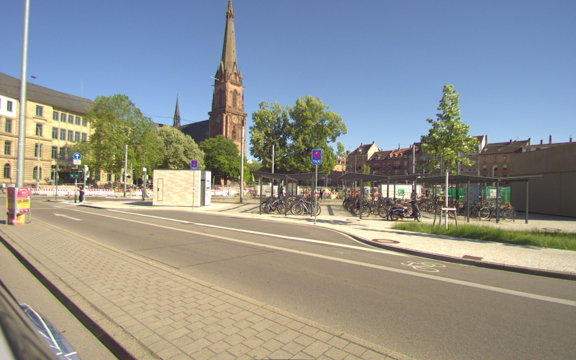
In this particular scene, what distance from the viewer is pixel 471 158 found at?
11573 mm

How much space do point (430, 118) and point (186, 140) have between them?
69.3 meters

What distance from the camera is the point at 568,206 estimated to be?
63.0 ft

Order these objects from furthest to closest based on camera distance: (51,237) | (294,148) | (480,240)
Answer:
(294,148) > (480,240) > (51,237)

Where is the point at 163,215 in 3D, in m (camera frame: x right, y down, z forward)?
(-6.55, 1.95, 16.30)

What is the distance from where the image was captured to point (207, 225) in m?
12.3

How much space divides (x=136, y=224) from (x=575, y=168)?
25295 millimetres

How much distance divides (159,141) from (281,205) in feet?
187

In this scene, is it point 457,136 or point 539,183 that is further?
point 539,183

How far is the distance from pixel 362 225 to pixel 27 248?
11.7m

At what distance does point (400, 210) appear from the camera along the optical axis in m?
16.0

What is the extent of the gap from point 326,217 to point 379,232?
20.6 feet

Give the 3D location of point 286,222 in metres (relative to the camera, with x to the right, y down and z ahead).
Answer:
(0.11, 1.90, 13.38)

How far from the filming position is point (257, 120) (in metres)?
62.2

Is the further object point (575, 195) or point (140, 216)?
point (575, 195)

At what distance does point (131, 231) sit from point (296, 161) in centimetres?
5175

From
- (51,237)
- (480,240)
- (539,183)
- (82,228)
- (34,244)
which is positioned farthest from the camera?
(539,183)

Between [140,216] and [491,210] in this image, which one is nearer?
[140,216]

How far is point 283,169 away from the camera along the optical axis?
63.7 metres

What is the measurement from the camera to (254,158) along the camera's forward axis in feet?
213

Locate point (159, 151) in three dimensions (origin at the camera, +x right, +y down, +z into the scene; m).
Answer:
(-28.02, -6.05, 67.38)

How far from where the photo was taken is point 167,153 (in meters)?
71.2

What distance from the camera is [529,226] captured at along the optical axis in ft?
48.8
